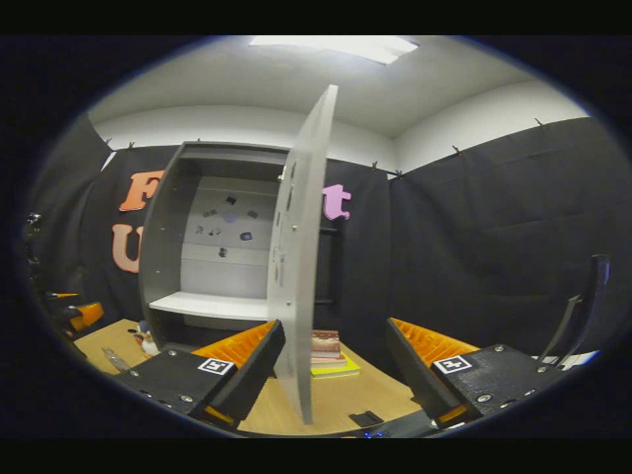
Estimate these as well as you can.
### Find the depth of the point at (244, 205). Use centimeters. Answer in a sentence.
It's about 90.0 cm away.

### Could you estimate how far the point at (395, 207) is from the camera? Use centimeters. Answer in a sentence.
It's 125.0 cm away.

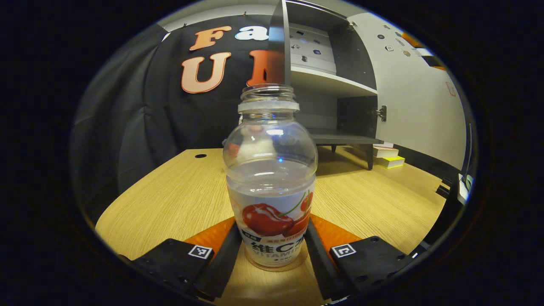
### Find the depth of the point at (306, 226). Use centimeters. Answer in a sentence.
It's about 10.3 cm away.

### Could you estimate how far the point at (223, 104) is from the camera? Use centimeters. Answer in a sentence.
It's 66.1 cm away.

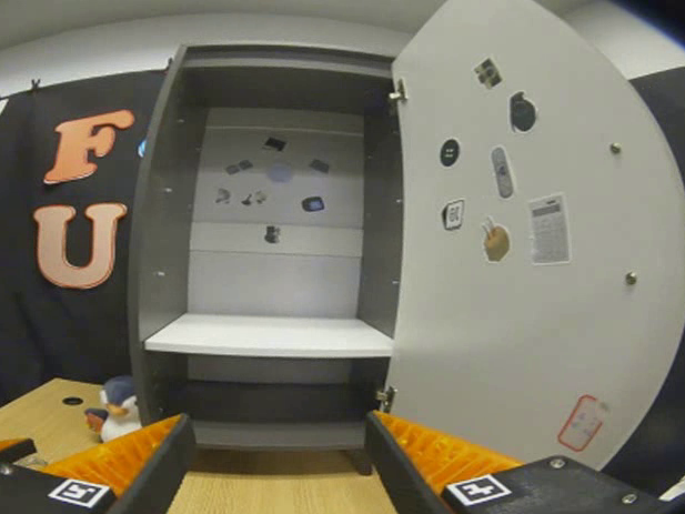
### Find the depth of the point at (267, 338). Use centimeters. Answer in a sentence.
It's about 60.1 cm away.

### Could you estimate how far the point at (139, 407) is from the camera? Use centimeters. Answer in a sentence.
It's 46.3 cm away.

